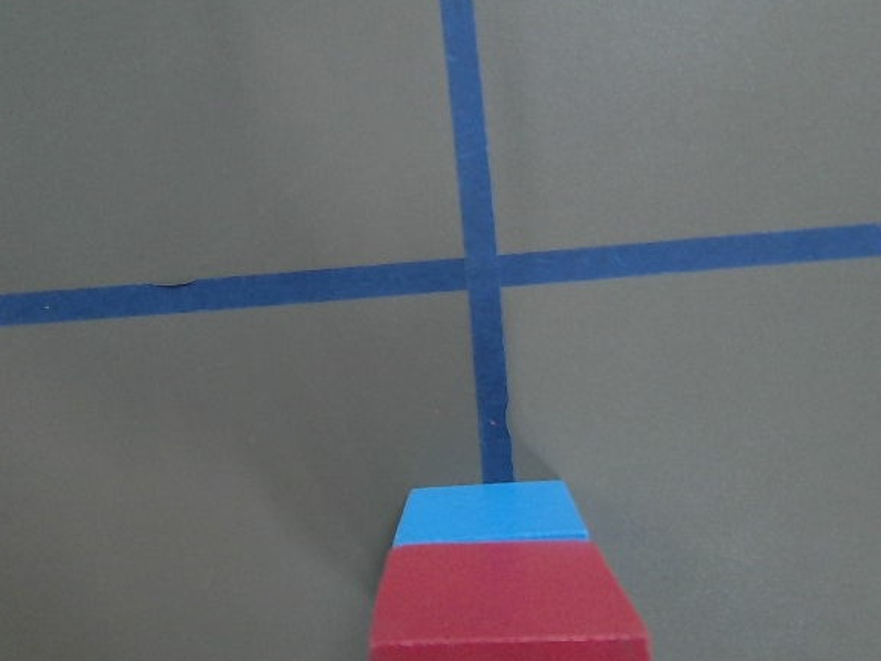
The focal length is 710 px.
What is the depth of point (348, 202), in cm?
21.9
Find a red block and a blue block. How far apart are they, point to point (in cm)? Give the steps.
Red block: pixel (474, 617), depth: about 13.5 cm
Blue block: pixel (440, 510), depth: about 19.7 cm
Offset across the image: about 0.9 cm
Depth offset = 19.7 - 13.5 = 6.2 cm
Total distance = sqrt(offset across the image^2 + depth offset^2) = sqrt(0.9^2 + 6.2^2) = 6.3 cm
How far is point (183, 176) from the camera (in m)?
0.220
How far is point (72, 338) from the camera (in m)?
0.224
